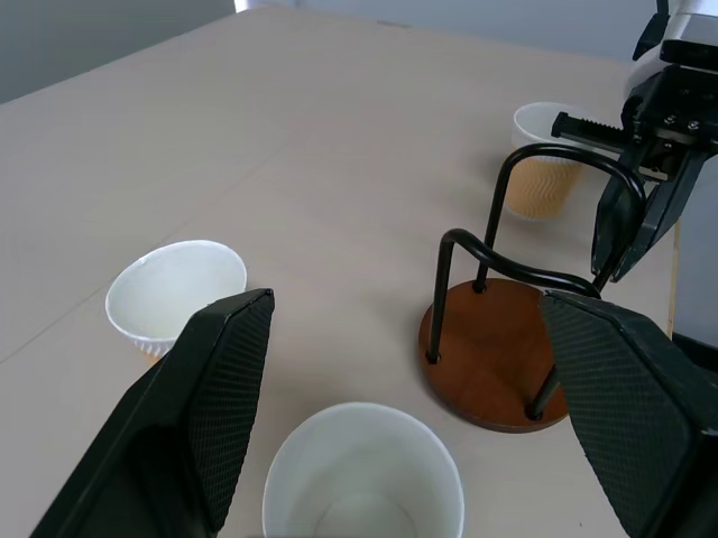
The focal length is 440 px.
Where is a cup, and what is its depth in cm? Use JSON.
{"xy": [362, 471], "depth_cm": 22.2}
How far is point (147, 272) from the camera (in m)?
0.26
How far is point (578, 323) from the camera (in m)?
0.09
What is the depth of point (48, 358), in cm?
30.8
